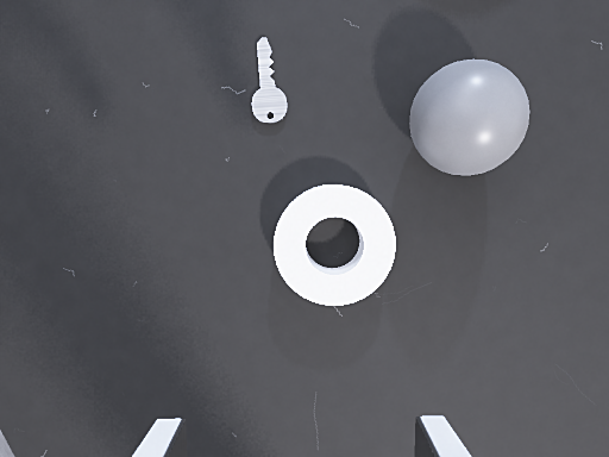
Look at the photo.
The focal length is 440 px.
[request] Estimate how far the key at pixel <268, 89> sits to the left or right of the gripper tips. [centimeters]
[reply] left 1.8cm
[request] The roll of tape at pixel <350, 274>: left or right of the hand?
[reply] right
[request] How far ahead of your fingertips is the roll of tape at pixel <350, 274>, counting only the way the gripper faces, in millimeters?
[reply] about 118mm
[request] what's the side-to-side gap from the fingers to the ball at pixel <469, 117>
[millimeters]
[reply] right 75mm
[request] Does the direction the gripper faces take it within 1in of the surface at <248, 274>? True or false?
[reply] false
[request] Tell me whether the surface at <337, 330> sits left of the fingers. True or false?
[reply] false
